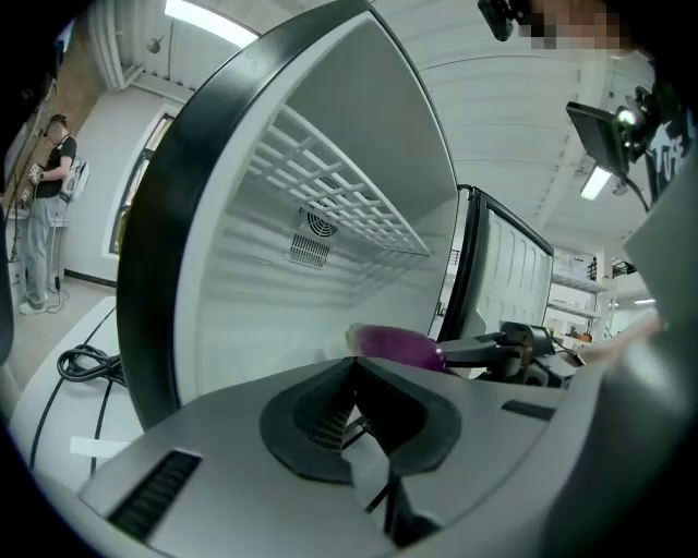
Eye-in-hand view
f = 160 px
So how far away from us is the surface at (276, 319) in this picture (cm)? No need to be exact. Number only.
29
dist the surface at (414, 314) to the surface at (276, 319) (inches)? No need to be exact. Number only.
11
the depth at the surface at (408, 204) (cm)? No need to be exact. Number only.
39
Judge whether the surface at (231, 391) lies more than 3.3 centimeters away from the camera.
Yep.
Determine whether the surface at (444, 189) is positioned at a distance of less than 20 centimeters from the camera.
Nope.
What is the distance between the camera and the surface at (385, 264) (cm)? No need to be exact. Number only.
41
